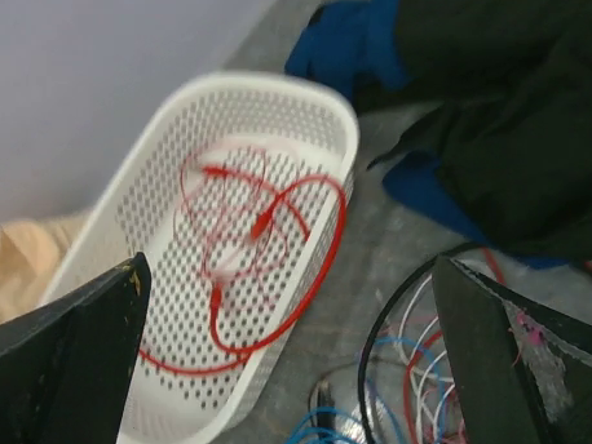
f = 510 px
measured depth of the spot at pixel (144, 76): 67.7 cm
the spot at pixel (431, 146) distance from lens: 41.8 cm
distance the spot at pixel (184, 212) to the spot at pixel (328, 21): 28.8 cm
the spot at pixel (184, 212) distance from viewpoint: 58.2 cm
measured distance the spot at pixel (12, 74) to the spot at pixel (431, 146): 45.8 cm
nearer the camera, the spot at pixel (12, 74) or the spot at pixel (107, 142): the spot at pixel (12, 74)
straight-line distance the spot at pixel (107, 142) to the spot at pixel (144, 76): 10.2 cm
